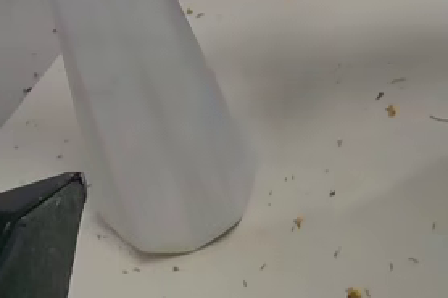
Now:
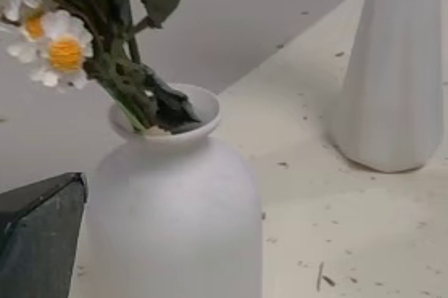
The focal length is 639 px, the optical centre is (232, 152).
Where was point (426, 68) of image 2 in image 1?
[184, 91]
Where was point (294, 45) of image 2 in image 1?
[46, 83]
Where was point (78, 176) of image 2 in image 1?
on the gripper
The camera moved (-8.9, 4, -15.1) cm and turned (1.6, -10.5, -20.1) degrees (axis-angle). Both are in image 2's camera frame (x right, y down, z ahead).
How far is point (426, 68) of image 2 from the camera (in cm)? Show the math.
Match in image 1: (184, 91)
Lens distortion: small
Without the rotation = (184, 91) rotated by (-1.6, 10.5, 20.1) degrees = (320, 116)
Parallax in x = 320 - 426 = -106 px
Pixels from centre = 320 - 232 = 88 px
Depth = (focal length * move right - pixels from centre * move ahead) / parallax = (639 * (-8.9) - 88 * (-15.1)) / (-106) = (-5687.1 - (-1328.8)) / (-106) = -4358.3 / (-106) = 41.1 cm
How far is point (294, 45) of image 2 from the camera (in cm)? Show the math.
Match in image 1: (46, 83)
Lens distortion: small
Without the rotation = (46, 83) rotated by (-1.6, 10.5, 20.1) degrees = (196, 65)
Parallax in x = 196 - 294 = -98 px
Pixels from centre = 196 - 232 = -36 px
Depth = (focal length * move right - pixels from centre * move ahead) / parallax = (639 * (-8.9) - (-36) * (-15.1)) / (-98) = (-5687.1 - 543.6) / (-98) = -6230.7 / (-98) = 63.6 cm
